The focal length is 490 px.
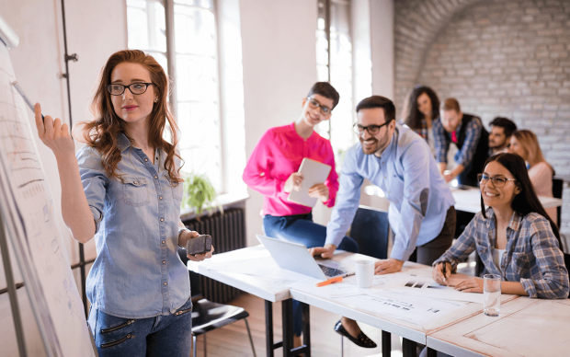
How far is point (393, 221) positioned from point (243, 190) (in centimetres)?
192

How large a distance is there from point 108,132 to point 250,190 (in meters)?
2.85

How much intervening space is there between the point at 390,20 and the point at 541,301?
17.5 ft

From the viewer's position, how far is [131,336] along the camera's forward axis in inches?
56.6

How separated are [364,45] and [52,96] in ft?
14.2

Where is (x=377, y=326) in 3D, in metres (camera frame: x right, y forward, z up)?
(0.32, 1.68, -0.51)

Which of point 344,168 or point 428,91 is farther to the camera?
point 428,91

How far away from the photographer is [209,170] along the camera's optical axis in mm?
4320

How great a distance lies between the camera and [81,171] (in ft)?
4.54

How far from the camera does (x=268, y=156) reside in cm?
309

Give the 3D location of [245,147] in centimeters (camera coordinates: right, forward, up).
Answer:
(-34, 425, 27)

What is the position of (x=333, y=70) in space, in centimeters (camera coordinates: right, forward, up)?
(60, 605, 134)

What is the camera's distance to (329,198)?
3.15 m

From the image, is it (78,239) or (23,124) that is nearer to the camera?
(23,124)

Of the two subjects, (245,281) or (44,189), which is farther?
(245,281)

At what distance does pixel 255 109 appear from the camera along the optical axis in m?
4.34

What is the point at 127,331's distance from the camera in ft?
4.70

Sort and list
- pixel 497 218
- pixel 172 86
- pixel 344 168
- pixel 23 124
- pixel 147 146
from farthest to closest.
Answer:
pixel 172 86, pixel 344 168, pixel 497 218, pixel 147 146, pixel 23 124

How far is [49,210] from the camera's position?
1.18 meters

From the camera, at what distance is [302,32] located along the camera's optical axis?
15.9ft

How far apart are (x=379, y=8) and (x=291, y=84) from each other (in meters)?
2.21

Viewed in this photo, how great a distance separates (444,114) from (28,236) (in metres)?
4.48

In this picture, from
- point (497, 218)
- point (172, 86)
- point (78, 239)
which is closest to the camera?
point (78, 239)
